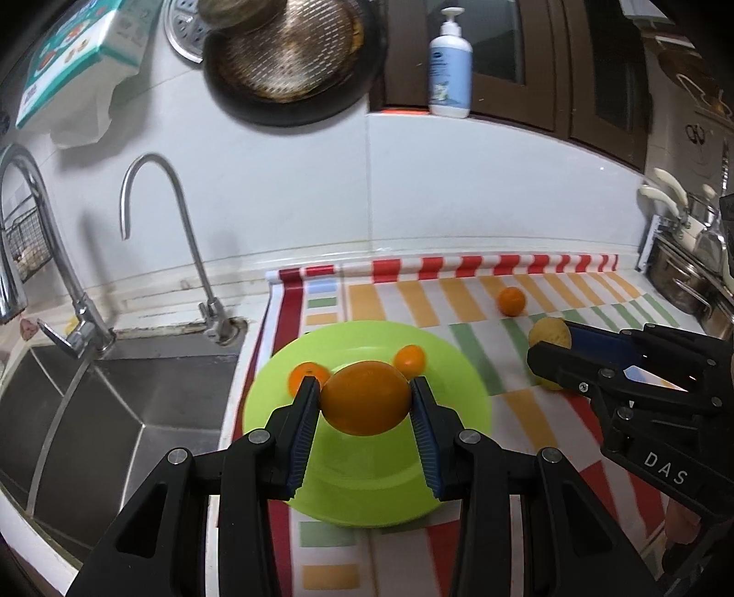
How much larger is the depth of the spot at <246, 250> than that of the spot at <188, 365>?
It's 66 mm deeper.
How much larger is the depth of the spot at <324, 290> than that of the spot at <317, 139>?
It's 107 mm deeper.
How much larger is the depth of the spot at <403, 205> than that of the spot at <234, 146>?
It's 83 mm deeper.
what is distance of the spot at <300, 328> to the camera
350 mm or so.
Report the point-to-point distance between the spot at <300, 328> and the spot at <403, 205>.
About 222 mm, straight-line.
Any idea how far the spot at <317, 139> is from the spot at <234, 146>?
~111 mm
